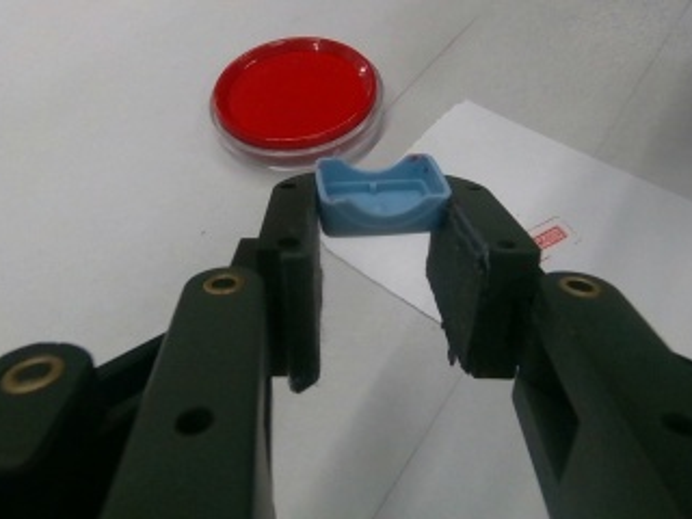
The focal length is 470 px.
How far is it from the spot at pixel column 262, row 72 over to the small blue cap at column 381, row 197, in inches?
6.6
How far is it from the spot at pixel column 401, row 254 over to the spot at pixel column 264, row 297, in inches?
4.4
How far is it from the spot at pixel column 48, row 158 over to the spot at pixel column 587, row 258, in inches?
9.4
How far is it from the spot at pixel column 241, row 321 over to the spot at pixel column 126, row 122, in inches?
8.1
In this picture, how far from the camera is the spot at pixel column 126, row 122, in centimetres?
23.1
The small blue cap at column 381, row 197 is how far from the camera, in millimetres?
86
